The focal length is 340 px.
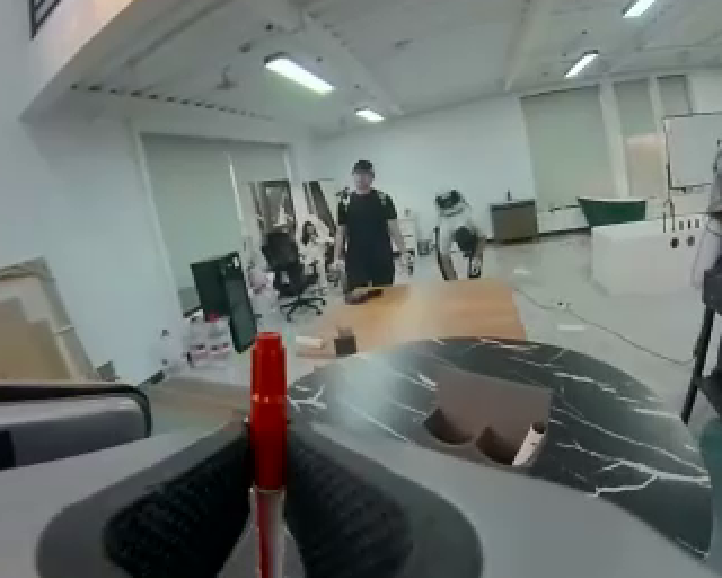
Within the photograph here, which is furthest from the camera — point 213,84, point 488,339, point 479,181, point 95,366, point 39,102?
point 479,181

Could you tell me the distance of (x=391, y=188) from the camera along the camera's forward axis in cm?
623.8

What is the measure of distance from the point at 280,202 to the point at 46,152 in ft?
12.552

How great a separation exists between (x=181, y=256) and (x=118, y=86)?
2051 mm

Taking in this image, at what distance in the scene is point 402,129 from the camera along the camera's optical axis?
589.6 cm

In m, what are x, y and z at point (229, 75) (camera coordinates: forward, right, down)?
(3.073, -1.336, -2.335)

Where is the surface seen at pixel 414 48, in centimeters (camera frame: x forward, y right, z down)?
(349.1, 75.2, -273.3)

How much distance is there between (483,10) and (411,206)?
3.706 metres

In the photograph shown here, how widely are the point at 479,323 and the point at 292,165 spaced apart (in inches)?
194.40

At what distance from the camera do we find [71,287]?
228.6cm

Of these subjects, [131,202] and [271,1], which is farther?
[131,202]

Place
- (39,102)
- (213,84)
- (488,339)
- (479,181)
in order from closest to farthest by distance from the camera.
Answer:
1. (488,339)
2. (39,102)
3. (213,84)
4. (479,181)

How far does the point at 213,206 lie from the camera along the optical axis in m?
4.155

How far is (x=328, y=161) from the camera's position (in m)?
6.183

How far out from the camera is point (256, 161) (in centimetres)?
498.6

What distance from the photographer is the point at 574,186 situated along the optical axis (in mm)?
5766

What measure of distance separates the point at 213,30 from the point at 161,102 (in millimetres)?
1538

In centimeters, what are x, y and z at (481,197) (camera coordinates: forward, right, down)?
(611.0, 221.3, -158.8)

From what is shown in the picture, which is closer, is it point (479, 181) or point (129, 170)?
point (129, 170)

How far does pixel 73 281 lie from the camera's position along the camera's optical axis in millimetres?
2314

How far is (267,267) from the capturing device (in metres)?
4.764

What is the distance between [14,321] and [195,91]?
3.084 metres

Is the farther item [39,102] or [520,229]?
[520,229]
